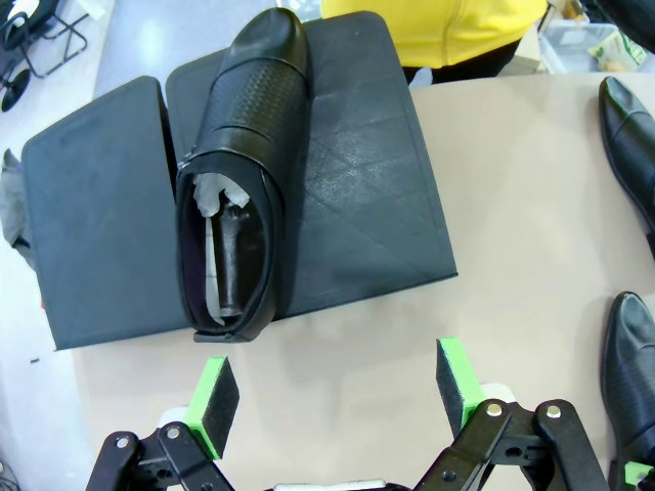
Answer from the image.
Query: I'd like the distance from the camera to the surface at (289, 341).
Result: 37.1cm from the camera.
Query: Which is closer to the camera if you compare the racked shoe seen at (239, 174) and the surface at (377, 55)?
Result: The nearer one is the racked shoe seen at (239, 174).
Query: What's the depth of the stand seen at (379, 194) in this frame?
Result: About 30.2cm.
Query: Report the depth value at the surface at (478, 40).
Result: About 43.2cm from the camera.
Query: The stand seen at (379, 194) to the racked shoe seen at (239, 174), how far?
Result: Close to 13.1cm.
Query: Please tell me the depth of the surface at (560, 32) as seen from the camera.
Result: Roughly 126.2cm from the viewpoint.
